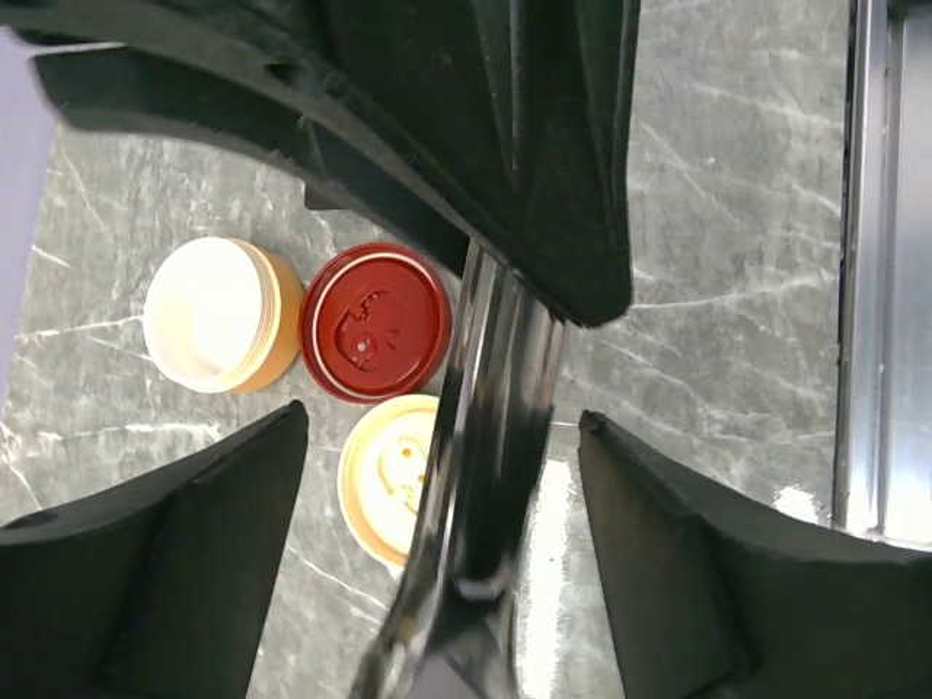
1. Left or right: where is the red lid seen at (376, 321) relative to the jaws?
left
2. How far past the fingertips, in the pointing direction, is the red lid seen at (376, 321)? [centimeters] Number only.
20.4
